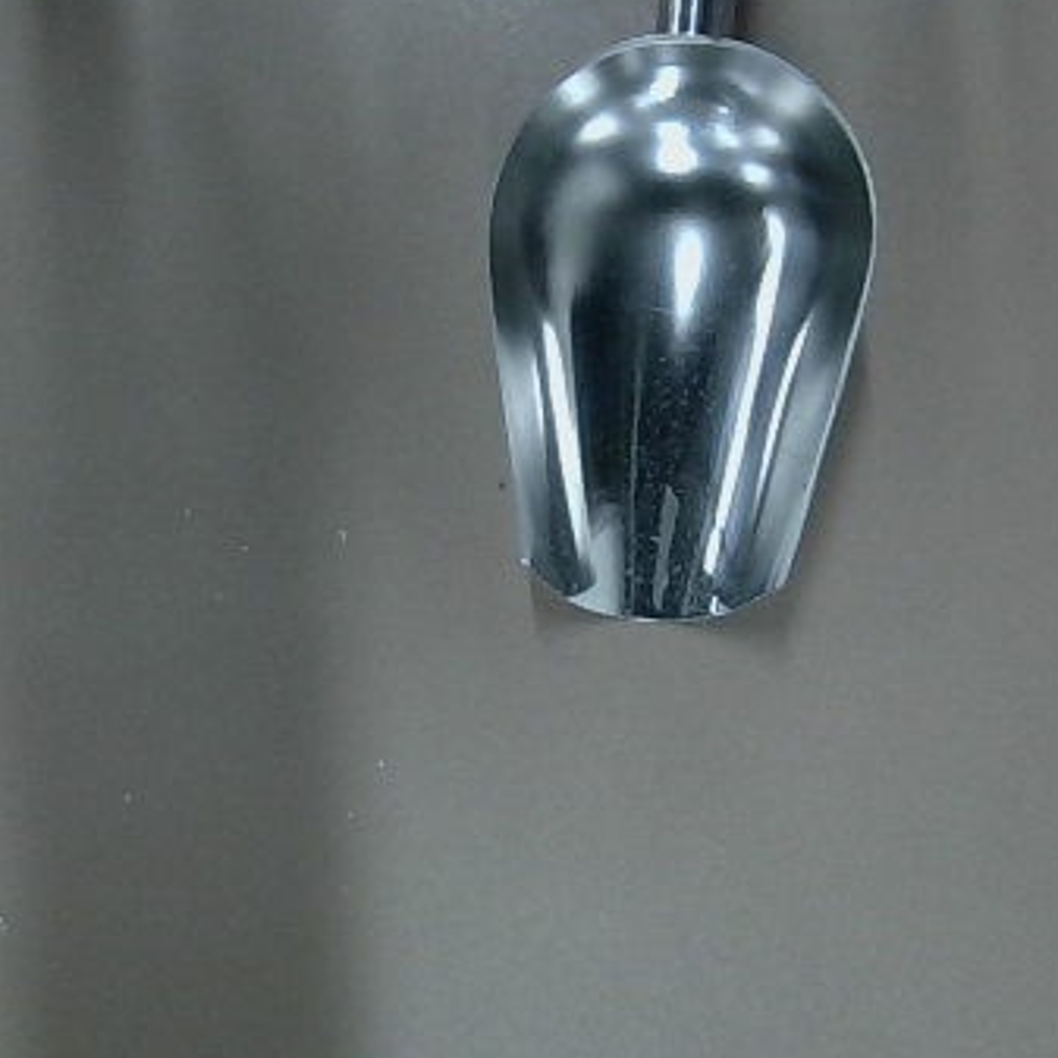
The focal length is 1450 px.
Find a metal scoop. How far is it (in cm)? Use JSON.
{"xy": [682, 372], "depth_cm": 36.9}
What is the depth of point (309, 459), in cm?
39.7
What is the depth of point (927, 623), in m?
0.391
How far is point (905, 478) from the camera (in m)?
0.392
